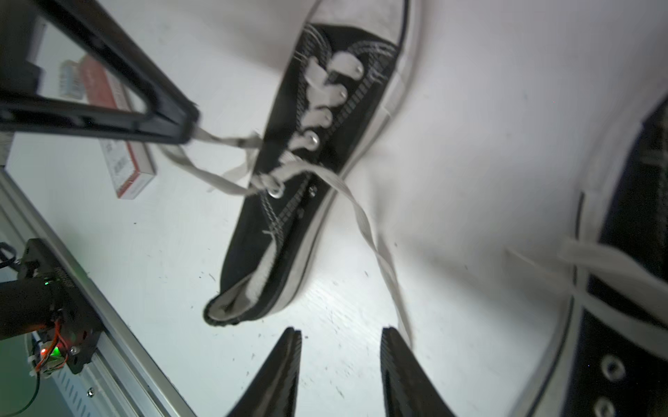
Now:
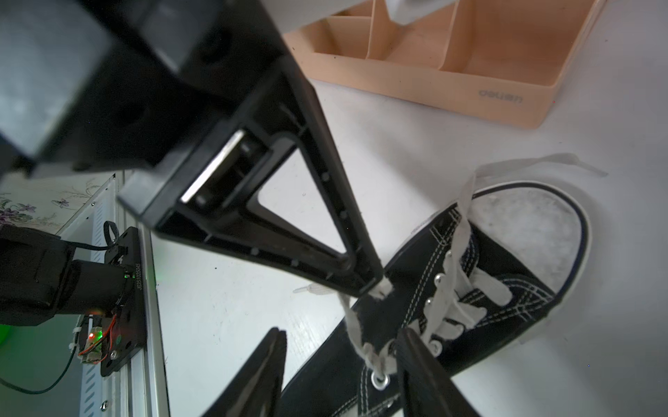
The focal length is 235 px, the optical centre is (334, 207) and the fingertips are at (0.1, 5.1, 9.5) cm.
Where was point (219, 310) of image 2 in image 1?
[155, 254]
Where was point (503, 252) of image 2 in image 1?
[345, 29]
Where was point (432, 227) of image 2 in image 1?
[294, 51]
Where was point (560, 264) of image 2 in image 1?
[390, 12]
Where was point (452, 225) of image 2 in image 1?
[307, 38]
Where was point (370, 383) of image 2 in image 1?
[269, 197]
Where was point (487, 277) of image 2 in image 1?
[336, 57]
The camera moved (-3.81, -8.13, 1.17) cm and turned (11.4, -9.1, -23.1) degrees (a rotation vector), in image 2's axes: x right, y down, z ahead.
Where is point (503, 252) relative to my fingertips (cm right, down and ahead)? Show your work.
In image 1: (345, 29)
Lens distortion: small, but non-square pixels can throw off triangulation
Depth ~ 13.8 cm
Right of the camera ~ 10.0 cm
Down from the camera ~ 2.5 cm
From the fingertips = (right, down, depth) - fingertips = (10.0, 2.5, 13.8) - (0.1, 5.1, 9.5) = (9.9, -2.6, 4.3) cm
Would the fingertips close on that exact spot? no
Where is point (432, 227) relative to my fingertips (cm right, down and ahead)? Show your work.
In image 1: (294, 51)
Lens distortion: small, but non-square pixels can throw off triangulation
Depth ~ 17.3 cm
Right of the camera = (x - centre x) * depth / focal length = (432 - 334) * 17.3 / 235 = 7.2 cm
Down from the camera = (y - centre y) * depth / focal length = (227 - 207) * 17.3 / 235 = 1.5 cm
From the fingertips = (right, down, depth) - fingertips = (7.2, 1.5, 17.3) - (0.1, 5.1, 9.5) = (7.1, -3.6, 7.8) cm
Would the fingertips close on that exact spot? no
